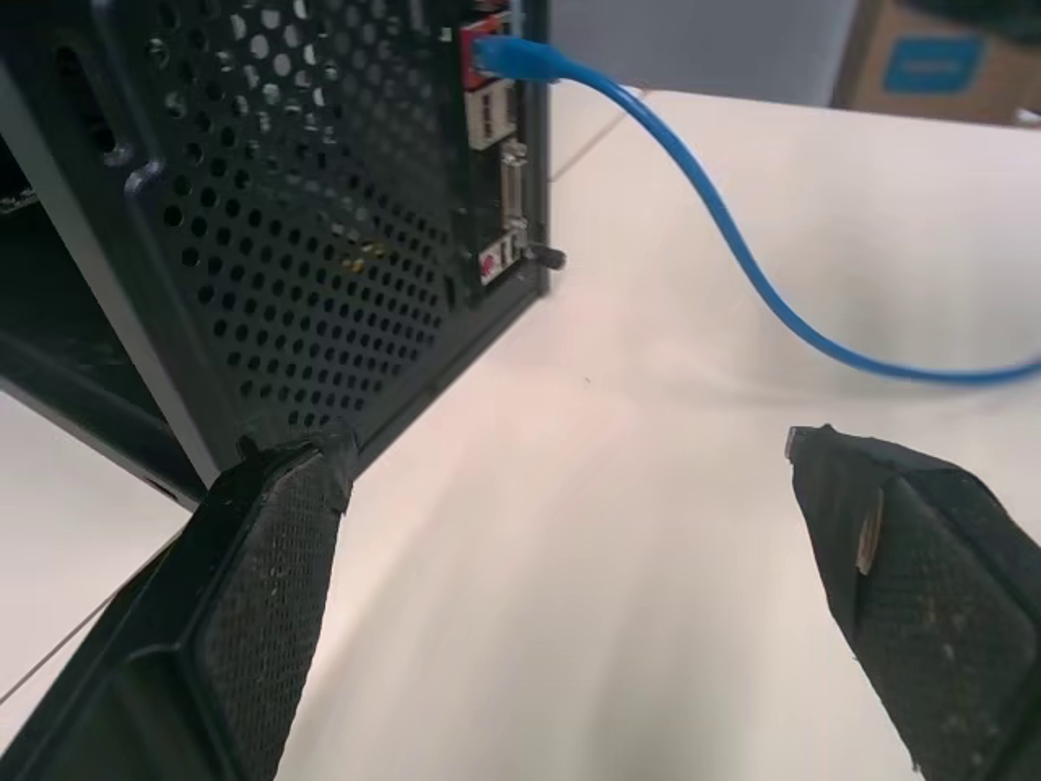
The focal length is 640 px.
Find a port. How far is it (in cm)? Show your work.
Pixel: (490, 106)
Opposite edges: (489, 84), (492, 144)
Apparent span = √((492 - 489)² + (144 - 84)²) = 60 px
Physical span ≈ 2.1 cm
Distance = focal length × physical span / apparent span = 640 × 2.1 / 60 = 22.4 cm
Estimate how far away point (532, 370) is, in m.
0.288
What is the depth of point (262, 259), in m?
0.169
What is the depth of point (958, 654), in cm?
6.3
